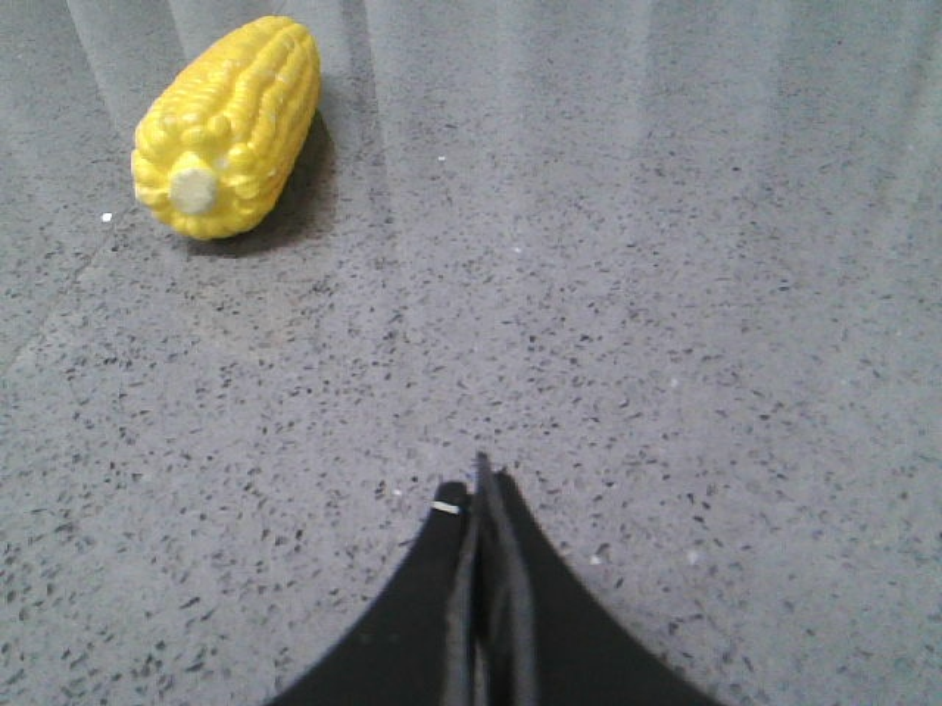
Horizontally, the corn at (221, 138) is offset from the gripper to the left.
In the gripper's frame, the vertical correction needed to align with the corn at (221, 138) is 4.9 centimetres up.
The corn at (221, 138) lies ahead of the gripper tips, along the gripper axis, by 13.7 centimetres.
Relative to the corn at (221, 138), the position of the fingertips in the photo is lower.
